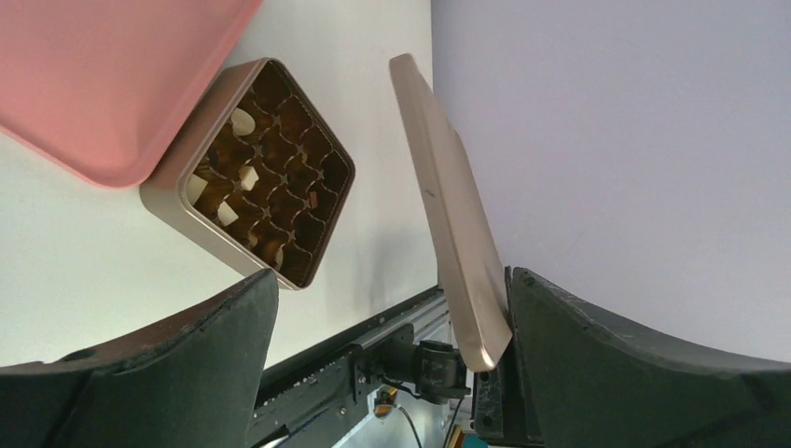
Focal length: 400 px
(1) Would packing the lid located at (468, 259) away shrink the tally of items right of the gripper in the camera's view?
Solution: yes
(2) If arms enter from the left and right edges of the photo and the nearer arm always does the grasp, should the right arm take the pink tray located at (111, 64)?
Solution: no
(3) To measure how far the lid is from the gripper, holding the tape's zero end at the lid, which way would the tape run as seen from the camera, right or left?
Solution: left
